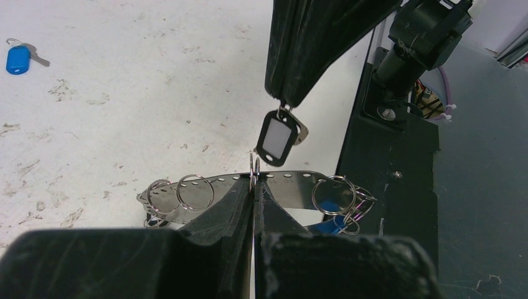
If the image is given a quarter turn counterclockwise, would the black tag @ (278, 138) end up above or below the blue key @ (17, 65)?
above

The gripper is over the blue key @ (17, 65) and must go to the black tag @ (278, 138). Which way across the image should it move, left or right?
right

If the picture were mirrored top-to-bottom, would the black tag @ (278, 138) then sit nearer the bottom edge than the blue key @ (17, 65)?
no

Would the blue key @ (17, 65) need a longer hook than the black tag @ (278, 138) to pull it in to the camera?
yes

